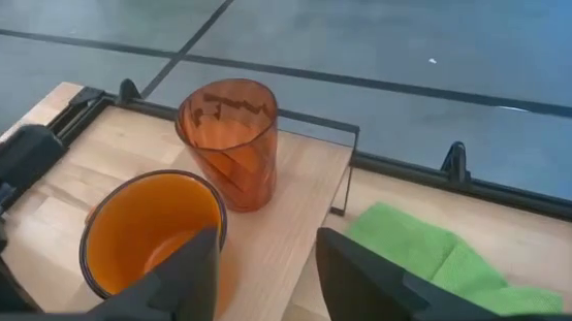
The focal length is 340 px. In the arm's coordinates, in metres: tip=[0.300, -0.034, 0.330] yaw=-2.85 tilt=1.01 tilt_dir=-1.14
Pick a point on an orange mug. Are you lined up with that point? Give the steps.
Orange mug: at (151, 231)
Where the gripper would land if lowered straight down: below the image
Offset right in the image: about -0.135 m
Offset up in the image: about 0.101 m
Image right, in the arm's axes = (cos(yaw), sin(yaw)) = (cos(-2.85), sin(-2.85)) = (-0.958, -0.287)
Image up, in the arm's axes = (-sin(yaw), cos(yaw)) = (0.287, -0.958)
Move = offset right * image right + offset up * image up = -0.135 * (-0.958, -0.287) + 0.101 * (0.287, -0.958) = (0.158, -0.058) m
Target = tip + move = (0.300, -0.034) + (0.158, -0.058) = (0.458, -0.092) m
Length of the move = sqrt(0.158^2 + (-0.058)^2) = 0.168 m
Lined up (within 0.02 m)? 0.168 >= 0.02, so no
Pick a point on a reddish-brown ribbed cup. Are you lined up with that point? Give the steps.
Reddish-brown ribbed cup: at (227, 138)
Where the gripper would land if lowered straight down: below the image
Offset right in the image: about -0.061 m
Offset up in the image: about 0.197 m
Image right, in the arm's axes = (cos(yaw), sin(yaw)) = (cos(-2.85), sin(-2.85)) = (-0.958, -0.287)
Image up, in the arm's axes = (-sin(yaw), cos(yaw)) = (0.287, -0.958)
Move = offset right * image right + offset up * image up = -0.061 * (-0.958, -0.287) + 0.197 * (0.287, -0.958) = (0.115, -0.171) m
Target = tip + move = (0.300, -0.034) + (0.115, -0.171) = (0.415, -0.205) m
Length of the move = sqrt(0.115^2 + (-0.171)^2) = 0.206 m
Lined up (within 0.02 m)? 0.206 >= 0.02, so no
